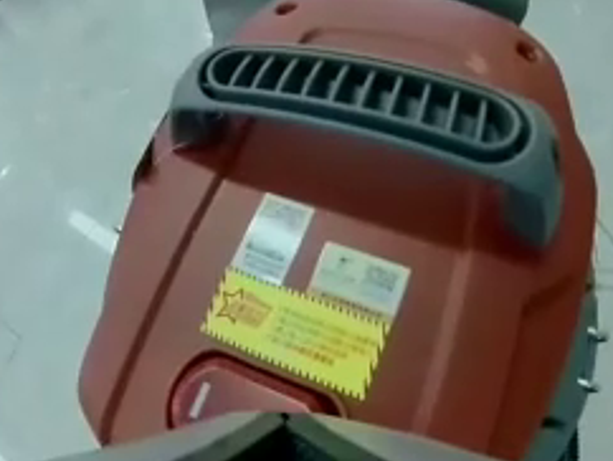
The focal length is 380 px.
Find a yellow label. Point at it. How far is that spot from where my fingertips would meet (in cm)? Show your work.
Where the fingertips would meet: pixel (268, 406), depth: about 10.7 cm
Yellow label: pixel (328, 343), depth: about 12.0 cm
Ahead = object depth - fingertip depth = 12.0 - 10.7 = 1.3 cm
Right of the fingertips: about 1.9 cm
Down from the fingertips: about -1.5 cm
Total distance = sqrt(ahead^2 + right^2 + down^2) = sqrt(1.3^2 + 1.9^2 + (-1.5)^2) = 2.7 cm
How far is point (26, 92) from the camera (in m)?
0.896
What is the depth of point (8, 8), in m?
1.198
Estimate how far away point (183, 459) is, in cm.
7.8
